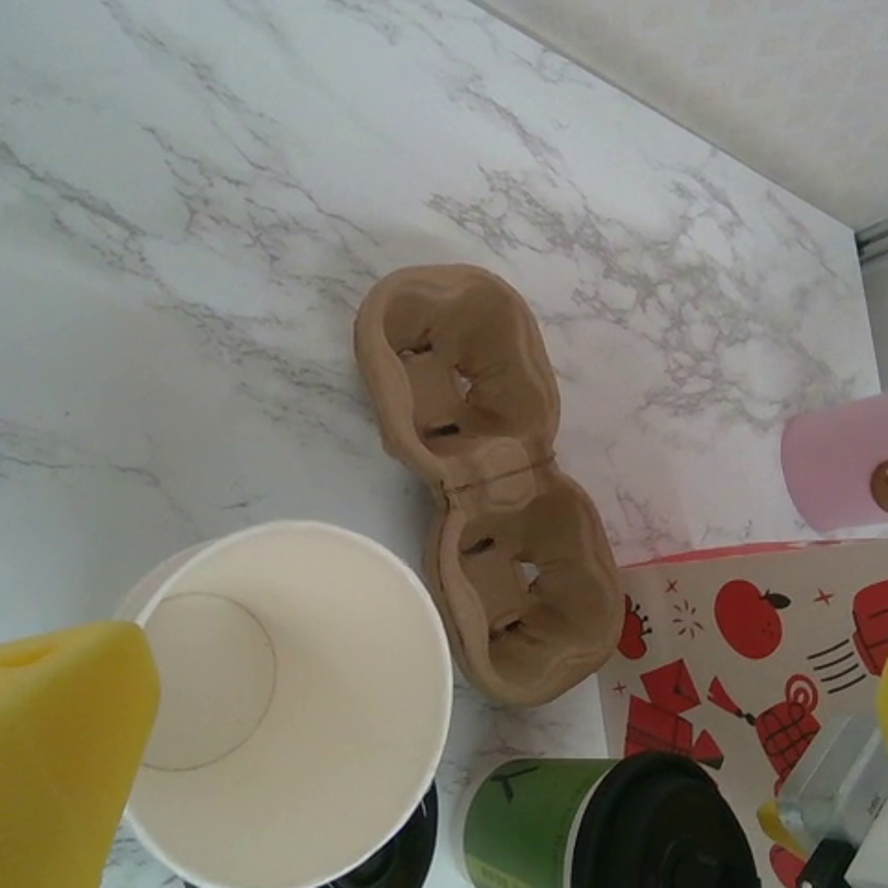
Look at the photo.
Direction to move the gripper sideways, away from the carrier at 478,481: right.
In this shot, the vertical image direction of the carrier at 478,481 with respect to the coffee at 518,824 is up.
